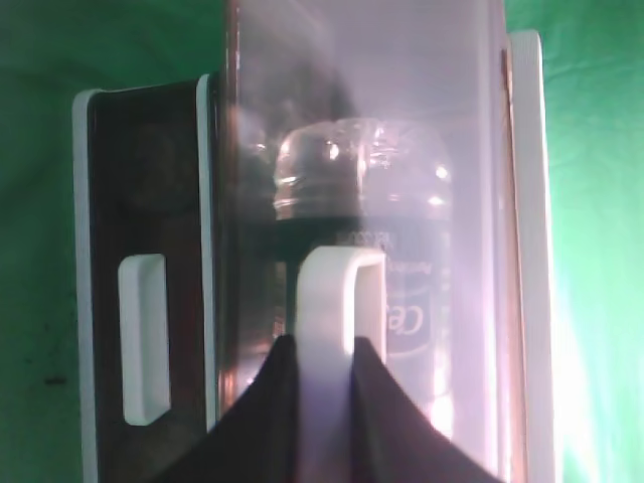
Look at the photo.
measured depth of the surface at x=548, y=466: 25.1cm
larger camera distance the surface at x=45, y=369 or the surface at x=105, y=67: the surface at x=105, y=67
farther-by the surface at x=167, y=272 vs the surface at x=531, y=250: 5.6cm
Euclidean the surface at x=45, y=369–the surface at x=105, y=67: 21.7cm
nearer the camera, the surface at x=200, y=105 or the surface at x=404, y=412: the surface at x=404, y=412
